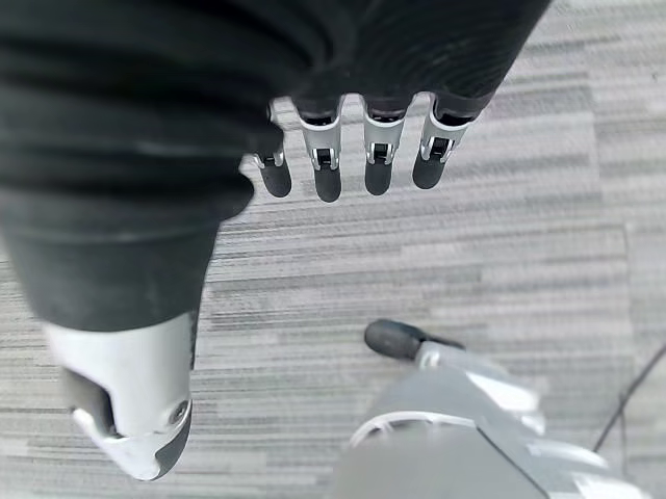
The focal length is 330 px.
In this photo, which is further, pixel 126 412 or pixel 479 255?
pixel 479 255

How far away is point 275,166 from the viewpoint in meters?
0.163

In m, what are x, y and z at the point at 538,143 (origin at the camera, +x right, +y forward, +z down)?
(0.375, 0.556, -0.205)

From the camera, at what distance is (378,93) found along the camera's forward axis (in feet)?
0.261

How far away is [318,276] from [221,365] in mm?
267

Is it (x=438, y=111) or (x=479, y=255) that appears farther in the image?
(x=479, y=255)

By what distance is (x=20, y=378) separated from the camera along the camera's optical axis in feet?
2.427

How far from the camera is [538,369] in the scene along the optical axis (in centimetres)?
55.5

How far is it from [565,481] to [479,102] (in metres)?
0.176

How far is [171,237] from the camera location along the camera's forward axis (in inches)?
2.31

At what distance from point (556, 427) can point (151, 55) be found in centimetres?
72.4

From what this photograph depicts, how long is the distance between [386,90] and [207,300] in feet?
2.091

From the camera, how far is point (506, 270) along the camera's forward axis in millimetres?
564

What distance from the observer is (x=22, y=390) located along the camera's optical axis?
0.739 m

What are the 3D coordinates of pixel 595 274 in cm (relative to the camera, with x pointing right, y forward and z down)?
(45.9, 54.0, 1.6)

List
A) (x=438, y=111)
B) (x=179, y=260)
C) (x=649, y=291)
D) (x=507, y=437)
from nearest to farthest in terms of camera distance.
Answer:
1. (x=179, y=260)
2. (x=438, y=111)
3. (x=507, y=437)
4. (x=649, y=291)

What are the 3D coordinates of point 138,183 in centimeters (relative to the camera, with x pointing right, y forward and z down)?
(-2.8, 5.2, -1.3)

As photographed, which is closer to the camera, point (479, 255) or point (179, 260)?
point (179, 260)

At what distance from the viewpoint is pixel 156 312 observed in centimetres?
6.5

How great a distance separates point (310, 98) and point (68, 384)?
85 mm

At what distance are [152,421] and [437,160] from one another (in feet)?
0.500

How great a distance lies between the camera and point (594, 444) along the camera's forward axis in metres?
0.537

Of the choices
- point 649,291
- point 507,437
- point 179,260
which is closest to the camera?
point 179,260
